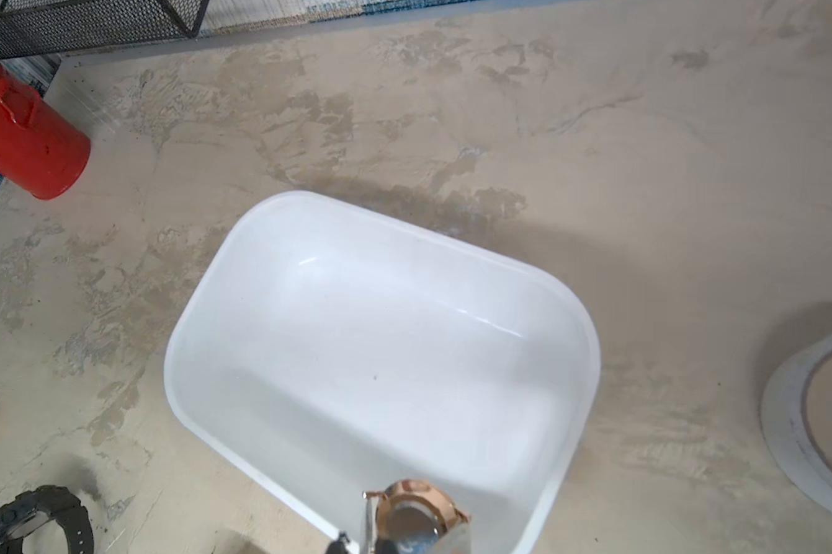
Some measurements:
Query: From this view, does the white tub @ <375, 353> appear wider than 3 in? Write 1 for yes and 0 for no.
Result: 1
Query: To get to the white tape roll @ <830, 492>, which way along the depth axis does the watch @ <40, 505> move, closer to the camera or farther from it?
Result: closer
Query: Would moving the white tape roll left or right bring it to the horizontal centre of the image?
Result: left
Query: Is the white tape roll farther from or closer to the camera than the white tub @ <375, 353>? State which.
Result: closer
